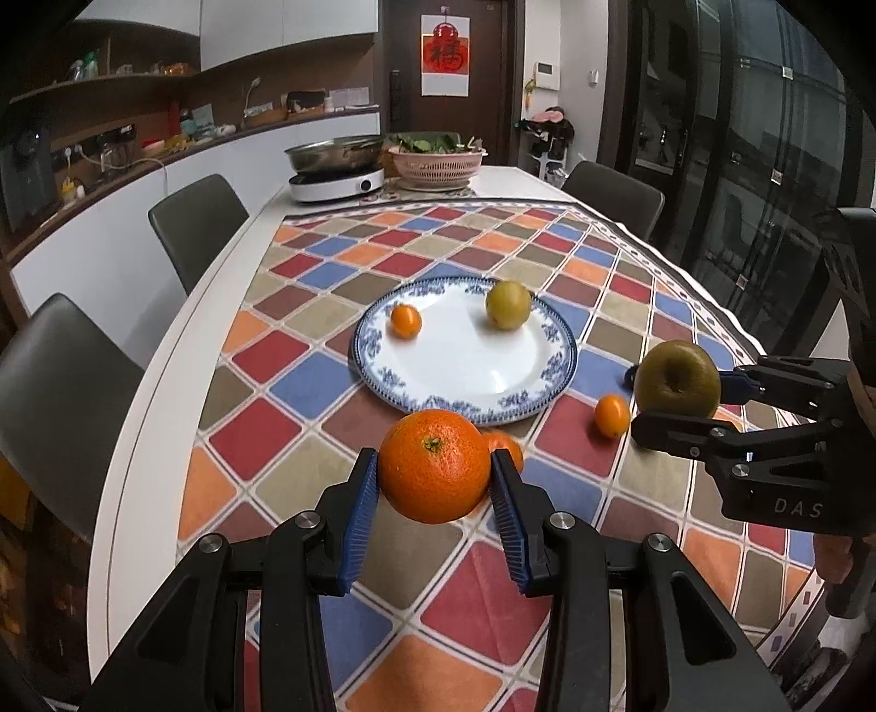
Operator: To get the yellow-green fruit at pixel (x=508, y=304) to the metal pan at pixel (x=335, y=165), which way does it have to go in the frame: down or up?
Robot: up
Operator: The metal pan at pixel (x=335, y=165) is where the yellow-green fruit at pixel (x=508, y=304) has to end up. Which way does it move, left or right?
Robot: left
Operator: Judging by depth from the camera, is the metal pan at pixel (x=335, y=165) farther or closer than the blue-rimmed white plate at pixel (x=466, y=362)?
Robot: farther
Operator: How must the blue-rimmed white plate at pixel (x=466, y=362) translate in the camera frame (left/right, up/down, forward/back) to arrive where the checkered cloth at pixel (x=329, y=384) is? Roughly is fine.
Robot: left: 12 cm / down: 2 cm / back: 2 cm
